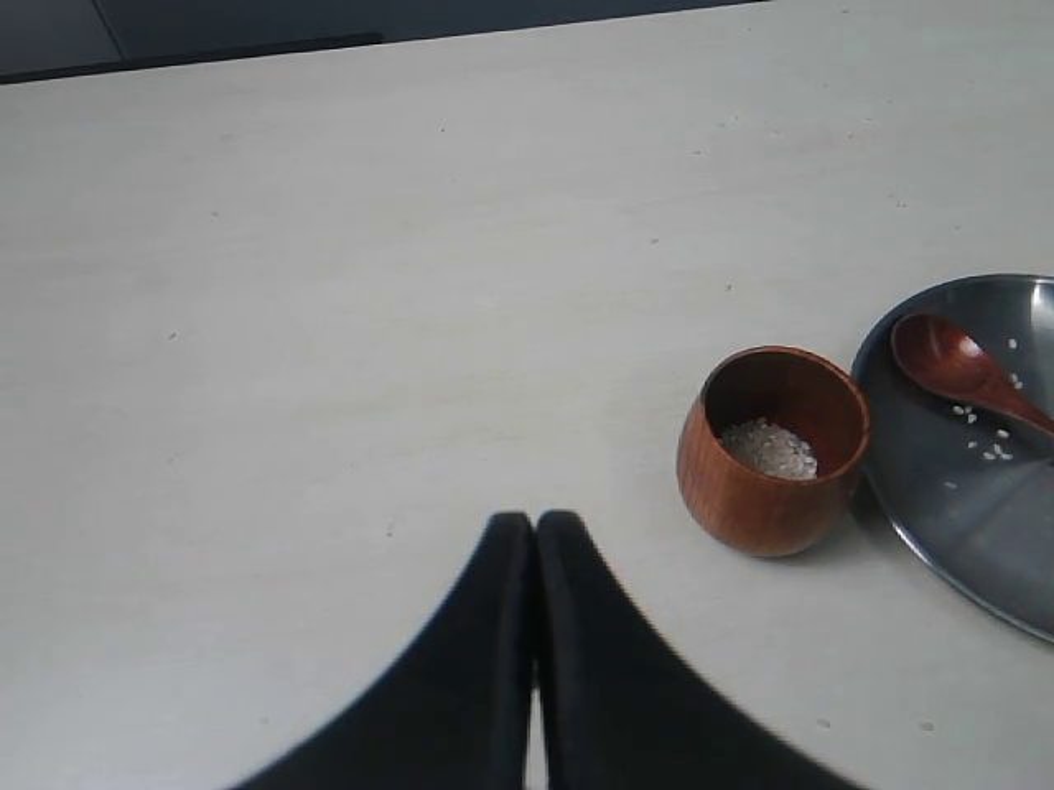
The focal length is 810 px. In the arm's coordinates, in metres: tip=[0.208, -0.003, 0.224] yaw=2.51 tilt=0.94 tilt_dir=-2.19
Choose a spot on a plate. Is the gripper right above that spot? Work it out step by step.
Plate: pixel (975, 514)
Going straight down, the gripper lands at: (533, 777)
Gap right in the picture ≈ 0.207 m
Gap up in the picture ≈ 0.112 m
Picture right, in the arm's axes = (cos(yaw), sin(yaw)) = (cos(2.51), sin(2.51)) = (-0.807, 0.590)
Picture up, in the arm's axes = (-sin(yaw), cos(yaw)) = (-0.590, -0.807)
Move = gap right * picture right + gap up * picture up = 0.207 * (-0.807, 0.590) + 0.112 * (-0.590, -0.807) = (-0.233, 0.032) m
Goal = tip + move = (0.208, -0.003) + (-0.233, 0.032) = (-0.025, 0.029) m
Distance to move = sqrt((-0.233)^2 + 0.032^2) = 0.235 m
Lined up (within 0.02 m)? 0.235 >= 0.02, so no
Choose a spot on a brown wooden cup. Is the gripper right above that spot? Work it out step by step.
Brown wooden cup: pixel (763, 514)
Going straight down, the gripper lands at: (533, 777)
Gap right in the picture ≈ 0.094 m
Gap up in the picture ≈ 0.091 m
Picture right, in the arm's axes = (cos(yaw), sin(yaw)) = (cos(2.51), sin(2.51)) = (-0.807, 0.590)
Picture up, in the arm's axes = (-sin(yaw), cos(yaw)) = (-0.590, -0.807)
Move = gap right * picture right + gap up * picture up = 0.094 * (-0.807, 0.590) + 0.091 * (-0.590, -0.807) = (-0.130, -0.018) m
Goal = tip + move = (0.208, -0.003) + (-0.130, -0.018) = (0.078, -0.021) m
Distance to move = sqrt((-0.130)^2 + (-0.018)^2) = 0.131 m
Lined up (within 0.02 m)? 0.131 >= 0.02, so no
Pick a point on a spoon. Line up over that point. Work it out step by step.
Spoon: pixel (934, 353)
Going straight down, the gripper lands at: (533, 777)
Gap right in the picture ≈ 0.210 m
Gap up in the picture ≈ 0.198 m
Picture right, in the arm's axes = (cos(yaw), sin(yaw)) = (cos(2.51), sin(2.51)) = (-0.807, 0.590)
Picture up, in the arm's axes = (-sin(yaw), cos(yaw)) = (-0.590, -0.807)
Move = gap right * picture right + gap up * picture up = 0.210 * (-0.807, 0.590) + 0.198 * (-0.590, -0.807) = (-0.286, -0.036) m
Goal = tip + move = (0.208, -0.003) + (-0.286, -0.036) = (-0.078, -0.039) m
Distance to move = sqrt((-0.286)^2 + (-0.036)^2) = 0.288 m
Lined up before moving (within 0.02 m)? 0.288 >= 0.02, so no
